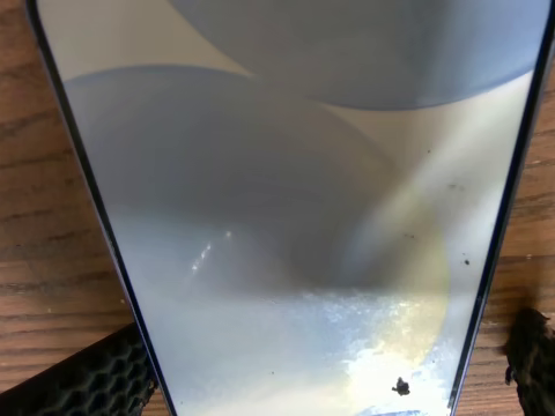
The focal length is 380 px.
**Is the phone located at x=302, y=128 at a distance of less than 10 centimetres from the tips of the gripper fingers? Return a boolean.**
True

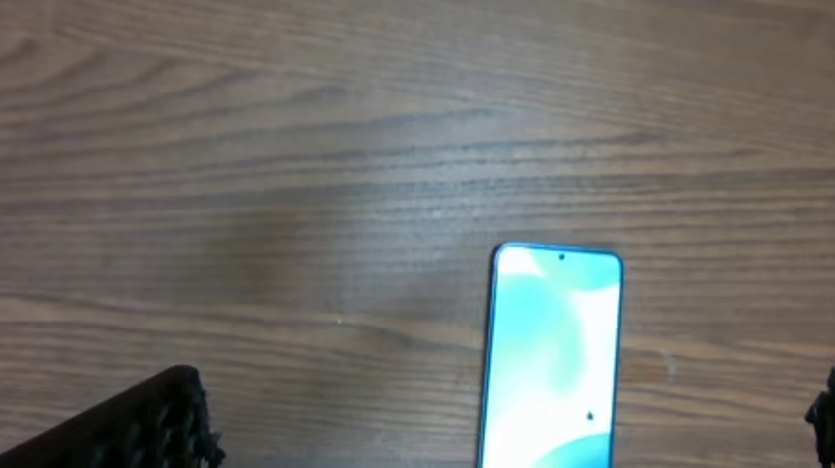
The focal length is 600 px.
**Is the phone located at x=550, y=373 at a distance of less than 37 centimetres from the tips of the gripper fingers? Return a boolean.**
True

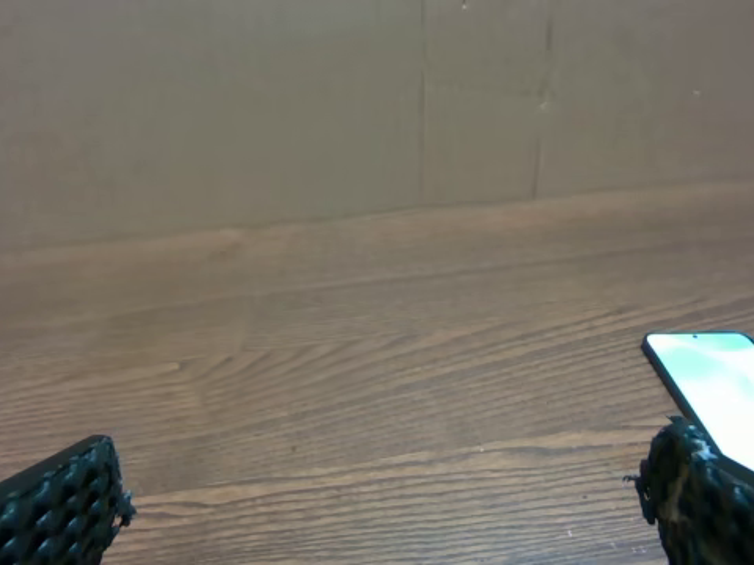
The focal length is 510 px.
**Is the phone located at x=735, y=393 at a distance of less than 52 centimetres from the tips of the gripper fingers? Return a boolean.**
True

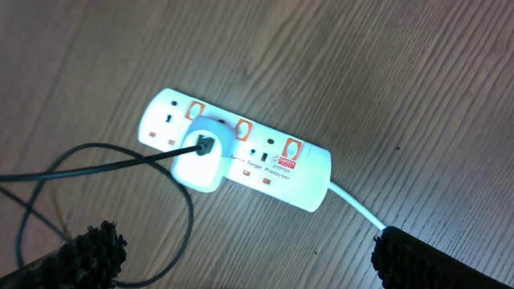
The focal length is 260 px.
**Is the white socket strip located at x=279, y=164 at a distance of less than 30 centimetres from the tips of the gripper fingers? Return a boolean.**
True

